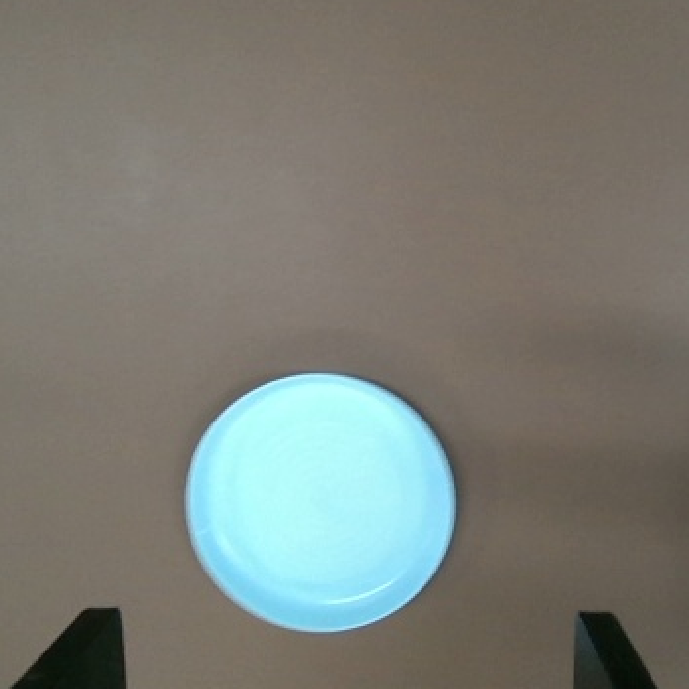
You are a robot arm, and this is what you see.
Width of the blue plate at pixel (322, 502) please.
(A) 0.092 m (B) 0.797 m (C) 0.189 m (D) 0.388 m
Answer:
C
